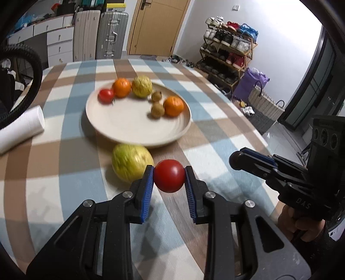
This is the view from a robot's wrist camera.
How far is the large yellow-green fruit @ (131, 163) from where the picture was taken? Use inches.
around 5.9 inches
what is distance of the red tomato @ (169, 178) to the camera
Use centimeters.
around 11.1 centimeters
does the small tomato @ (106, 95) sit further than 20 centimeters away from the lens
yes
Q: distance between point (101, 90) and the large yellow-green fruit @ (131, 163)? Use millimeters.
around 203 millimeters
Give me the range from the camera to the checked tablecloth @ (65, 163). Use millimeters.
around 162 millimeters
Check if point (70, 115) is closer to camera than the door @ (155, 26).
yes
